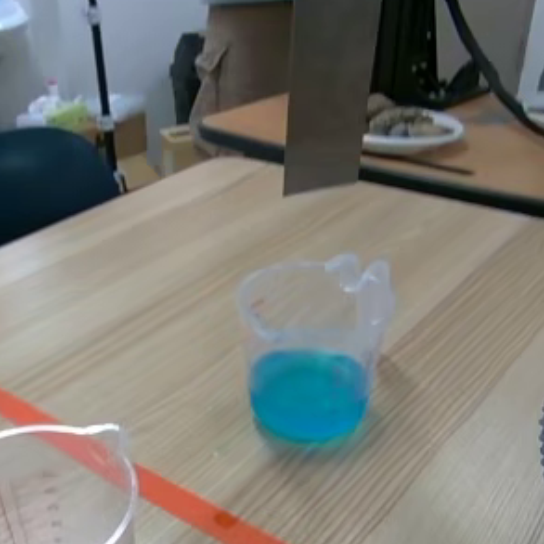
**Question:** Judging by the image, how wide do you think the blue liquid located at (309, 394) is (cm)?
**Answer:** Just about 7.0 cm.

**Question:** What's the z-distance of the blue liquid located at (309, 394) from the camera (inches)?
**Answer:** It's roughly 17.0 in from the lens.

